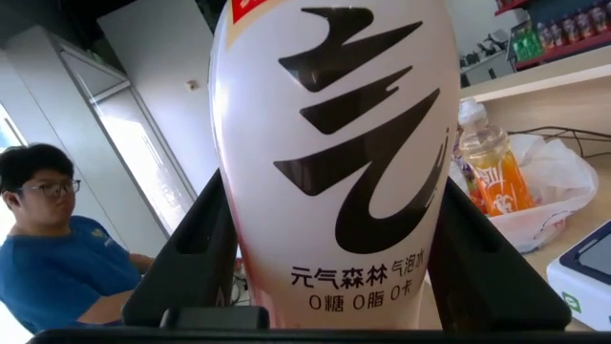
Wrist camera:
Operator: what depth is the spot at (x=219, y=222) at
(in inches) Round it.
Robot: It's roughly 4 in from the lens.
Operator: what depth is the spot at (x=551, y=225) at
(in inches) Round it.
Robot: It's roughly 18 in from the lens.
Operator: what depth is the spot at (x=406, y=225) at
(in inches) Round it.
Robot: It's roughly 3 in from the lens.
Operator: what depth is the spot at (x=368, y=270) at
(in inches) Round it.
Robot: It's roughly 3 in from the lens.
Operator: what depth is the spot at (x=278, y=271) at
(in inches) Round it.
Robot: It's roughly 3 in from the lens.
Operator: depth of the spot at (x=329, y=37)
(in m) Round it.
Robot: Depth: 0.06 m.
